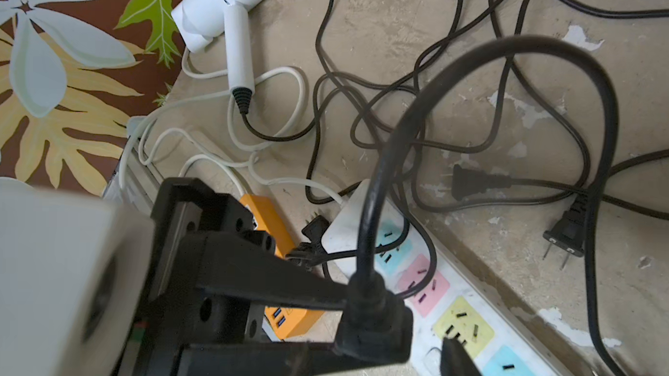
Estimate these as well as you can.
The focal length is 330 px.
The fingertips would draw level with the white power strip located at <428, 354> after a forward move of 10 cm.
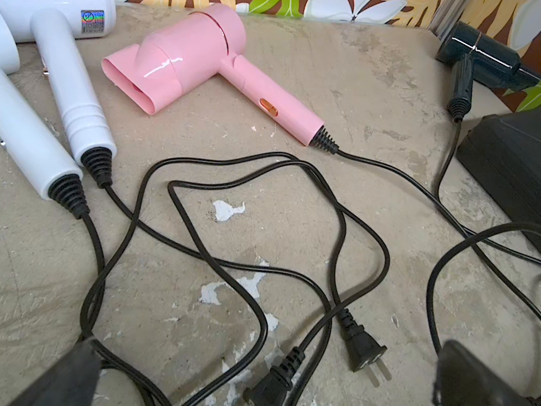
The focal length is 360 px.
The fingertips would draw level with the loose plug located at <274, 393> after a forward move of 8 cm.
